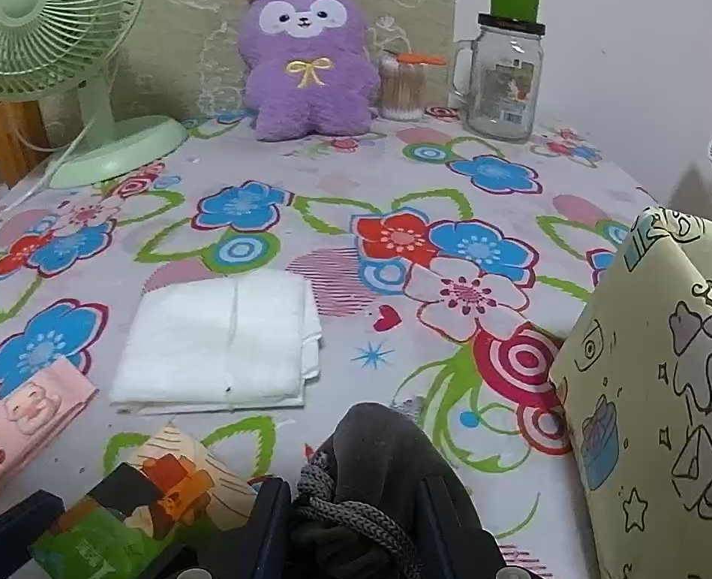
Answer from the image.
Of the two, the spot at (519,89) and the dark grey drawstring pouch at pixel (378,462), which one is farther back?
the spot at (519,89)
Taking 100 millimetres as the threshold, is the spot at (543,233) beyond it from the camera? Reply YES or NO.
YES
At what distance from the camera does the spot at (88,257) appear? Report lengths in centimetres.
29.2 centimetres
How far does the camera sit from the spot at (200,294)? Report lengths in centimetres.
20.8 centimetres
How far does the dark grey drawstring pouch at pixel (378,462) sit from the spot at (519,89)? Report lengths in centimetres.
44.4 centimetres
